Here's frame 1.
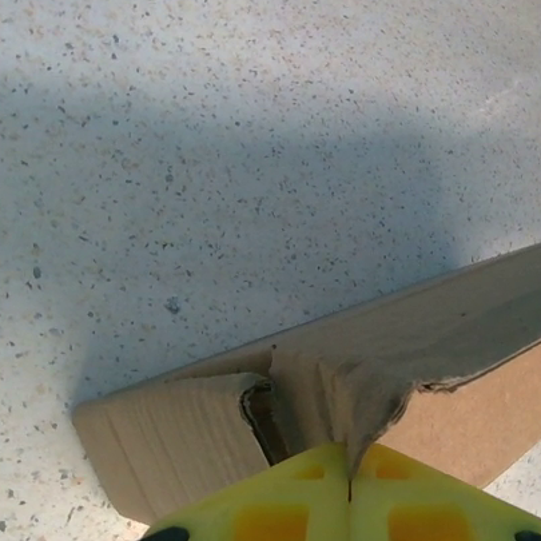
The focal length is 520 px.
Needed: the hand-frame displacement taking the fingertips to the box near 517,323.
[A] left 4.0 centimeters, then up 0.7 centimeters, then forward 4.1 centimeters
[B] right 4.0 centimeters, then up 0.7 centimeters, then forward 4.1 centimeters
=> [B] right 4.0 centimeters, then up 0.7 centimeters, then forward 4.1 centimeters
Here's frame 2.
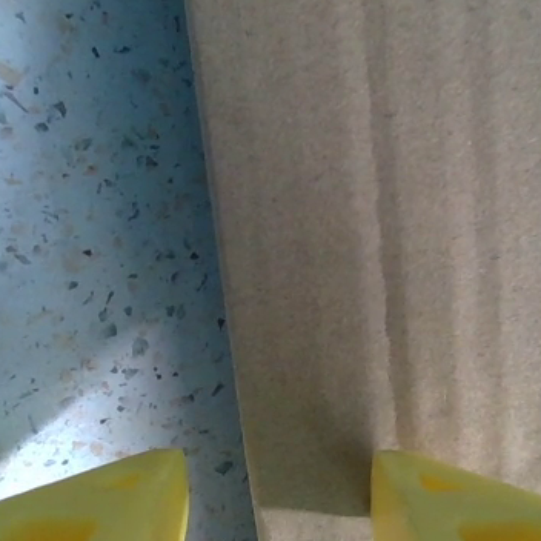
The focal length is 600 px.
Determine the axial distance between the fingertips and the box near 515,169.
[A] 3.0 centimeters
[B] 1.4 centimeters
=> [A] 3.0 centimeters
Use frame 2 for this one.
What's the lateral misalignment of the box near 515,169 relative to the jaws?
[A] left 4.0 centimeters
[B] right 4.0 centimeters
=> [B] right 4.0 centimeters
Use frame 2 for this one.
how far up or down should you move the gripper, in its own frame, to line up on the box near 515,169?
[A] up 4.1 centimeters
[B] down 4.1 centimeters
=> [A] up 4.1 centimeters
